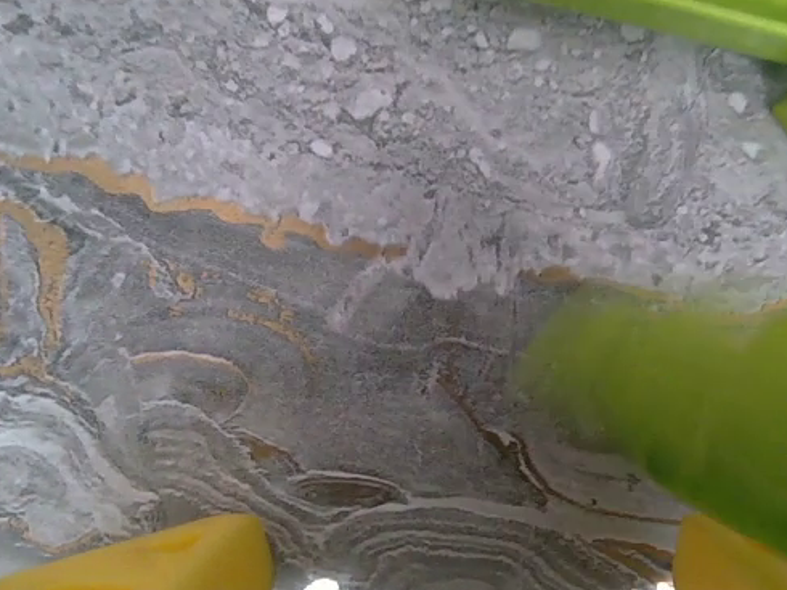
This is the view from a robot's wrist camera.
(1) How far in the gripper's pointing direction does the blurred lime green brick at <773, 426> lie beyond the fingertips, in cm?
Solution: 0.9 cm
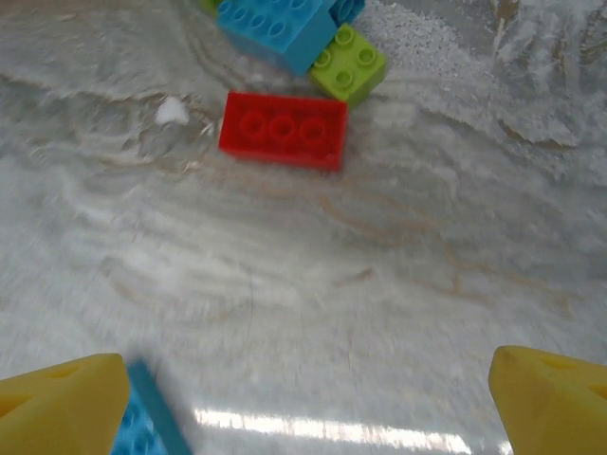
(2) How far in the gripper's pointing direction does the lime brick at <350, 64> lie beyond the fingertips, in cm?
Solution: 13.9 cm
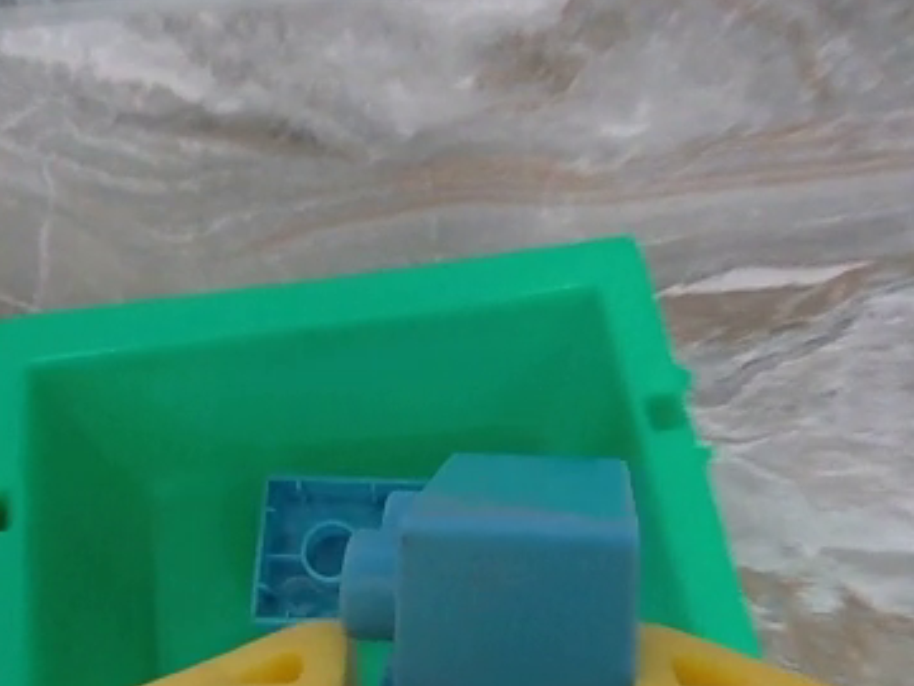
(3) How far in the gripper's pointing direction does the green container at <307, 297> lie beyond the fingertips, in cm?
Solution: 9.1 cm
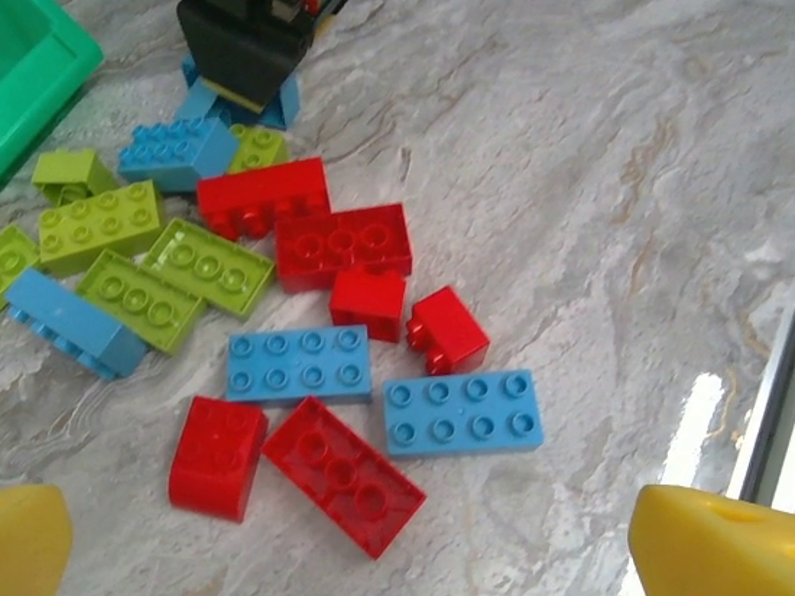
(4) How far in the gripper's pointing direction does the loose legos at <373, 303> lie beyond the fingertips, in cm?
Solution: 15.5 cm
